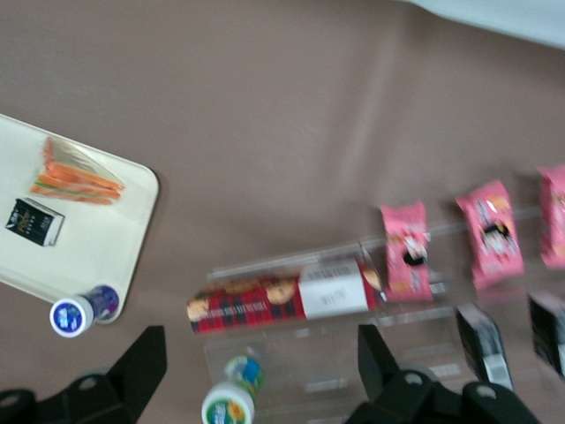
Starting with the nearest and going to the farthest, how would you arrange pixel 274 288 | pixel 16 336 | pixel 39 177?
pixel 274 288 < pixel 39 177 < pixel 16 336

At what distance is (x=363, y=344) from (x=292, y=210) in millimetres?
389

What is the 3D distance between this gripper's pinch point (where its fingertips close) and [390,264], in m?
0.315

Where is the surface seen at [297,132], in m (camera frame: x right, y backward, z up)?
(0.017, -0.506, 0.119)

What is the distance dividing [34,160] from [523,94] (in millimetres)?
755

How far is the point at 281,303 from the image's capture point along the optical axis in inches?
16.08

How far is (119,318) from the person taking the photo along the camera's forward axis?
0.557m

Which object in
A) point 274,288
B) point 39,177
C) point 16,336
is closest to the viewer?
point 274,288

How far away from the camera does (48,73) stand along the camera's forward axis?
551mm

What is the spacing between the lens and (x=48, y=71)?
0.551m

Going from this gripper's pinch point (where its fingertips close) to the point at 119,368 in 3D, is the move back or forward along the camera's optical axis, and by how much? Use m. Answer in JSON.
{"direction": "back", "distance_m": 0.048}

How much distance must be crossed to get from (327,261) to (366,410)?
1.386 ft

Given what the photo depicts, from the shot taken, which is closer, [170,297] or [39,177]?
[39,177]

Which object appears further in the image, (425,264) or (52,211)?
(52,211)

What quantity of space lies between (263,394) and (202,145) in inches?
15.78

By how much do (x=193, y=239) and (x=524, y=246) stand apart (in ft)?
1.590

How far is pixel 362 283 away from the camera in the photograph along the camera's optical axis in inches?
15.53

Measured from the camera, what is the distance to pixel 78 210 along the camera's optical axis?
555mm

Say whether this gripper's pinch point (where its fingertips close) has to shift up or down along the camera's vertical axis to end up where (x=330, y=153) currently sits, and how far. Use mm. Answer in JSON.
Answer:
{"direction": "up", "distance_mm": 140}

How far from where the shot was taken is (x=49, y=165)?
44.6 cm

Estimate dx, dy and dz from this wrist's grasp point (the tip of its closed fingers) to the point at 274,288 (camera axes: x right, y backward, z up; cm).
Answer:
(-0.5, -25.7, -3.9)

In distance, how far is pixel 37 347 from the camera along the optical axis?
22.79 inches

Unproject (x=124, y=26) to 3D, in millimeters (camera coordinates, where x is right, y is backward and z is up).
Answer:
(-254, -531, 294)

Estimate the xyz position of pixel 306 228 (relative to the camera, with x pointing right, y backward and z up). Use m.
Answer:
(0.030, -0.511, -0.024)

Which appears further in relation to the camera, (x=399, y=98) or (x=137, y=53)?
(x=137, y=53)

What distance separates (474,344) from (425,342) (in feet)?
0.490

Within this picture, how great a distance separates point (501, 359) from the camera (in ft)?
1.151
